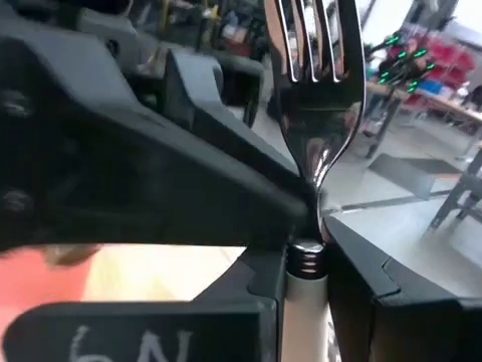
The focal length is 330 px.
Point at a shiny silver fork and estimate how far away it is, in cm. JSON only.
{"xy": [319, 85], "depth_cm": 9.5}
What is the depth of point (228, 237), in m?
0.08
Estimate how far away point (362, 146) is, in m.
3.79
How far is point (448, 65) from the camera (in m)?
5.12
